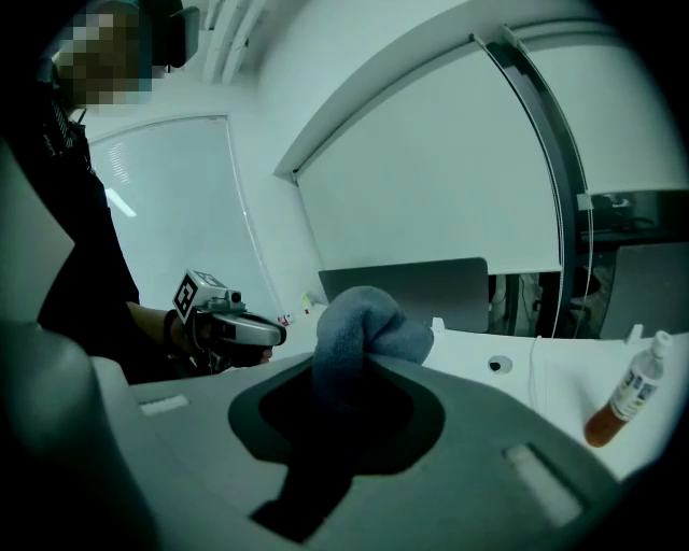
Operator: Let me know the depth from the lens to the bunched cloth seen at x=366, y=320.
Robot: 98 mm.
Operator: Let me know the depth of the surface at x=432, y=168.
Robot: 483 mm.
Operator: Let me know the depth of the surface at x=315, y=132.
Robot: 670 mm.
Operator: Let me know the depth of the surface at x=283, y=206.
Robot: 1011 mm.
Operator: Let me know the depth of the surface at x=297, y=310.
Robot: 1047 mm.
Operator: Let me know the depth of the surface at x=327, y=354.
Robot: 84 mm.
